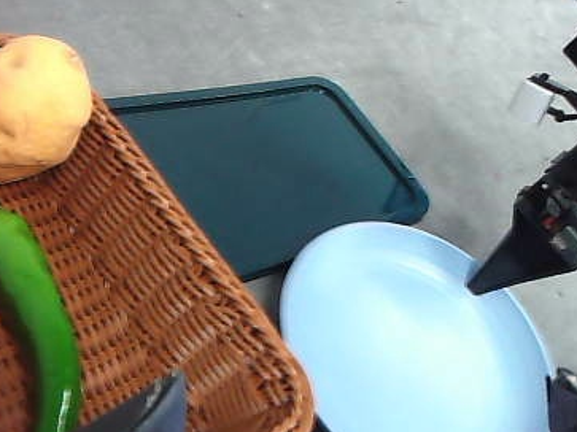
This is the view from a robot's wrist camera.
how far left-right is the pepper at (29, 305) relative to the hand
16.1 centimetres to the left
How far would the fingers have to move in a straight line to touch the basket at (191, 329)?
26.7 centimetres
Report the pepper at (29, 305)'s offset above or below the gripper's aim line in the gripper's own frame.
7.3 centimetres down
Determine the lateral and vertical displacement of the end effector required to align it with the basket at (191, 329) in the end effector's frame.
9.4 centimetres to the left / 10.2 centimetres down
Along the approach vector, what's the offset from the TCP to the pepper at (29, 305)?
19.7 centimetres
